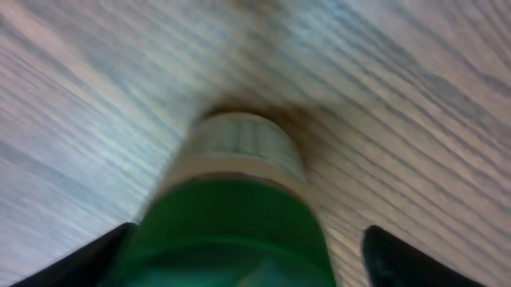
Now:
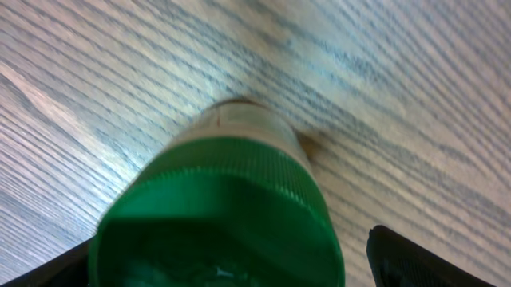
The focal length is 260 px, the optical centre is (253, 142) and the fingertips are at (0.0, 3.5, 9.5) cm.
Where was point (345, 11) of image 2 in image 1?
out of view
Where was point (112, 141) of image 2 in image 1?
[110, 69]
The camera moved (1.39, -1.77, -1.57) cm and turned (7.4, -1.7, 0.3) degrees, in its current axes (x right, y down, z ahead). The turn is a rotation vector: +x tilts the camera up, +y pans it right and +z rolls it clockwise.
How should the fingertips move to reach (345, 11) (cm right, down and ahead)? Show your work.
In image 1: out of view, so can't triangulate
Depth by eye ≈ 12.0 cm
Right of the camera = (x - centre x) · depth / focal length = (345 - 253) · 12.0 / 260 = 4.2 cm
Down from the camera = (y - centre y) · depth / focal length = (11 - 142) · 12.0 / 260 = -6.0 cm
From the fingertips = (right, down, depth) - fingertips = (4.2, -6.0, 12.0) - (0.0, 3.5, 9.5) = (4.2, -9.5, 2.5) cm
Would the fingertips close on that exact spot? no
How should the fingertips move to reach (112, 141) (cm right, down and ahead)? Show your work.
In image 1: (110, 69)
Lens distortion: small
With the camera's turn undone = (110, 69) rotated by (-7.4, 1.7, -0.3) degrees = (123, 106)
Disparity in y = 106 - 141 = -35 px
Pixels from centre = 106 - 142 = -36 px
Depth = (focal length · move down - pixels from centre · move ahead) / disparity = (260 · (-1.77) - (-36) · (-1.57)) / (-35) = (-460.2 - 56.52) / (-35) = -516.72 / (-35) = 14.8 cm
Right of the camera = (x - centre x) · depth / focal length = (112 - 253) · 14.8 / 260 = -8.0 cm
Down from the camera = (y - centre y) · depth / focal length = (141 - 142) · 14.8 / 260 = -0.1 cm
From the fingertips = (right, down, depth) - fingertips = (-8.0, -0.1, 14.8) - (0.0, 3.5, 9.5) = (-8.0, -3.6, 5.3) cm
Would the fingertips close on that exact spot? no
